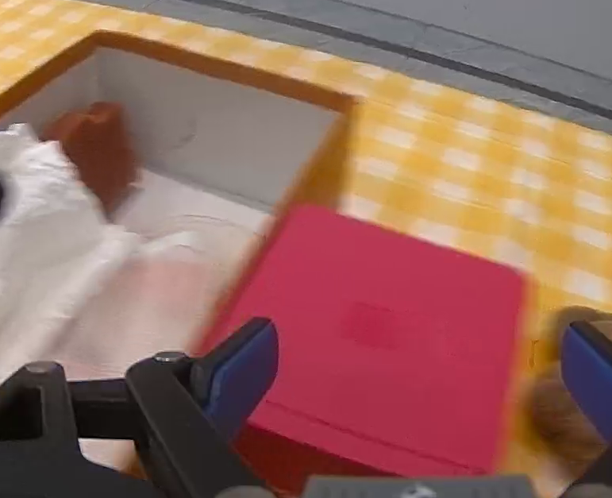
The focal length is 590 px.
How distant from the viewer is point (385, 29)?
1603mm

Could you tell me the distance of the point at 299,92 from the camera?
365mm

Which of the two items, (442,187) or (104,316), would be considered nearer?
(104,316)

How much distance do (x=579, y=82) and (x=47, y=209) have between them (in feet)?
5.125

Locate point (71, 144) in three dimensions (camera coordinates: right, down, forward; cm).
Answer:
(-15.8, -6.4, 37.1)

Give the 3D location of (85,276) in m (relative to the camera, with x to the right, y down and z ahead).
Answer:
(-0.118, 0.016, 0.302)

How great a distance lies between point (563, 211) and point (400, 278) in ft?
0.912

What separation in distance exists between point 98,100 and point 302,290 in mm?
278

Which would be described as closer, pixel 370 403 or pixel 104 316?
pixel 370 403

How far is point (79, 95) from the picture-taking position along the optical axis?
1.336 ft

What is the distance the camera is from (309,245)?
0.851 ft

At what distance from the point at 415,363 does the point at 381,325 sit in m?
0.021

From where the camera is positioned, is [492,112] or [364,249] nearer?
[364,249]

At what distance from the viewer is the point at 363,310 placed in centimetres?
23.5

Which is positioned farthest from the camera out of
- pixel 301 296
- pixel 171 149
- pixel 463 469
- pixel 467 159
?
pixel 467 159

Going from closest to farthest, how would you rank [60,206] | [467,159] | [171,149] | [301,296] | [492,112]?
[301,296], [60,206], [171,149], [467,159], [492,112]

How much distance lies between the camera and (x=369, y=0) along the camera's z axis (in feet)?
5.506

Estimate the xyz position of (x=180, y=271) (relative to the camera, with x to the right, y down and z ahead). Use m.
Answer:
(-0.068, 0.013, 0.316)

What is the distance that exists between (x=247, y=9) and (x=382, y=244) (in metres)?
1.550

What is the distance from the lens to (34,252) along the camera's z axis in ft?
0.954

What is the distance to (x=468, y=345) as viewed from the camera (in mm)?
225

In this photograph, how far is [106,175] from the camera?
1.358 ft

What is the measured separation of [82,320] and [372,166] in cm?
27.8
